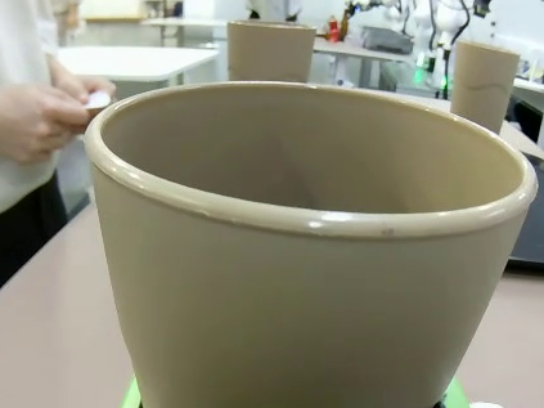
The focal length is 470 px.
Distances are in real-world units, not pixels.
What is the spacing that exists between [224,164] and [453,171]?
55 mm

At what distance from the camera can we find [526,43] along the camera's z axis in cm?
214.5

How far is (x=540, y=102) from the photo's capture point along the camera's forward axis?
87.87 inches

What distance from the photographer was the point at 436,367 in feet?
0.241

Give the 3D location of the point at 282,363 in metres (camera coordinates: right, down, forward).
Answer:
(0.002, 0.022, 0.063)

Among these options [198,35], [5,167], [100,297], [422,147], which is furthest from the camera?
[198,35]

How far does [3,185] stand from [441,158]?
0.519 meters

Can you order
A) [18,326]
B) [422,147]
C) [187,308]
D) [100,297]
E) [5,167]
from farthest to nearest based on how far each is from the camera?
[5,167], [100,297], [18,326], [422,147], [187,308]

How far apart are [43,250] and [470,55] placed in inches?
19.68

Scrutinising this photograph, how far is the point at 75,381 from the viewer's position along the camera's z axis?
0.218 meters

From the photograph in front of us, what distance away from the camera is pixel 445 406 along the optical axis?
0.326 feet

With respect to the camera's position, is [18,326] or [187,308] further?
[18,326]

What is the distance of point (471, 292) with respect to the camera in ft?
0.215

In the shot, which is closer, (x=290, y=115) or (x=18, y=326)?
(x=290, y=115)

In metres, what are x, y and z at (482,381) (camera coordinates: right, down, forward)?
(0.123, 0.102, 0.241)

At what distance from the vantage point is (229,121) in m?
0.115

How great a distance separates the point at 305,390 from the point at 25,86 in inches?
18.64

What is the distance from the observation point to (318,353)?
0.062 meters

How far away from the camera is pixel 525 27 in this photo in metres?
2.122

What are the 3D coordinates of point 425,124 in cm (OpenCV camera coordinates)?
(3.5, -1.8, 10.4)

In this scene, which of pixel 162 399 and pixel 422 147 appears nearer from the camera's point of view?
pixel 162 399

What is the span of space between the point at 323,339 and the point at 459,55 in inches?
21.81

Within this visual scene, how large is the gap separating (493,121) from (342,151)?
19.59 inches
